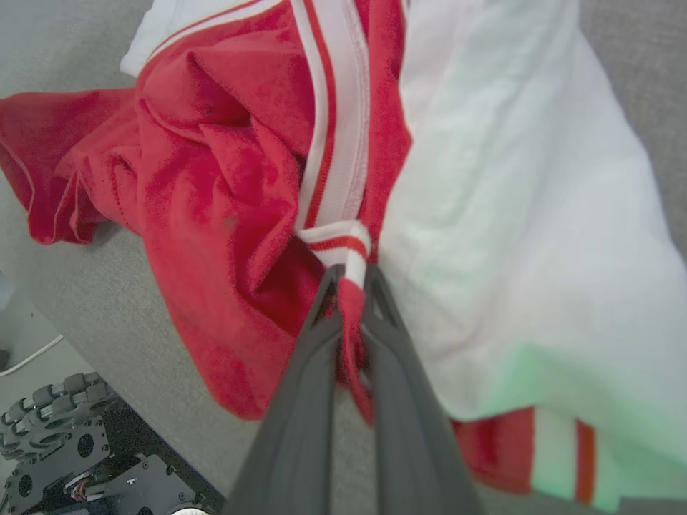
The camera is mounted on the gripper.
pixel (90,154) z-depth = 157mm
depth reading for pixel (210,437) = 155mm
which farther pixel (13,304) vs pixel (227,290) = pixel (13,304)
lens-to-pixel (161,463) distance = 379mm
